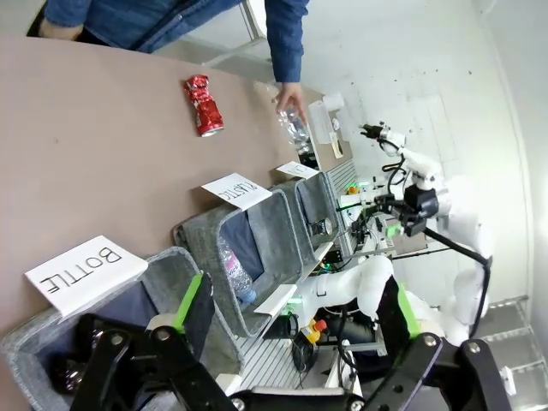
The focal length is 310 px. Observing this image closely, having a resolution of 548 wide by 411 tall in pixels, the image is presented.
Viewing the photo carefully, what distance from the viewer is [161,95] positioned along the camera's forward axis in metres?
0.553

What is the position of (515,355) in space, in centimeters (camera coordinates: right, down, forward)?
(252.6, 152.0, 226.3)

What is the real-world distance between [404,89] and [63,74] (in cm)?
337.4

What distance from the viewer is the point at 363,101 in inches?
128.10

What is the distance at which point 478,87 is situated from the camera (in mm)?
2678

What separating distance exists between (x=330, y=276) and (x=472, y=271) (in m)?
0.468

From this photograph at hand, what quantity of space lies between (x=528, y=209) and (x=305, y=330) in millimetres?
3278

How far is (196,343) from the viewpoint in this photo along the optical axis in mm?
123

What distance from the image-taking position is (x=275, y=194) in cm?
71.5

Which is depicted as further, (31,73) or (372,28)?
(372,28)

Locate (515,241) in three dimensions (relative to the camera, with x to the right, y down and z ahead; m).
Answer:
(2.858, 0.367, 2.884)

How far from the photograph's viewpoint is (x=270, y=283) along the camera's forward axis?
73.6 centimetres

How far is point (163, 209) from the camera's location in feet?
1.684

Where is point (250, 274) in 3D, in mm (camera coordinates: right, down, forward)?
(-54, 149, 706)

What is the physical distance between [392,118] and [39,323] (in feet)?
11.516

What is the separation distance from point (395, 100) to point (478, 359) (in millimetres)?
3503

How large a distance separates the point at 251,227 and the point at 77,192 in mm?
430

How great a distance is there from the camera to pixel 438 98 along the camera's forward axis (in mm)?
2896

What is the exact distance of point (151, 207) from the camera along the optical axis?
1.610ft

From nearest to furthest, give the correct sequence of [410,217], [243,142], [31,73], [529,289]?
[31,73], [410,217], [243,142], [529,289]

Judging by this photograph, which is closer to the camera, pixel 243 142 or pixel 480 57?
pixel 243 142

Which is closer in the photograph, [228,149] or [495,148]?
[228,149]

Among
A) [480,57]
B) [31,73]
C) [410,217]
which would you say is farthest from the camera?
[480,57]
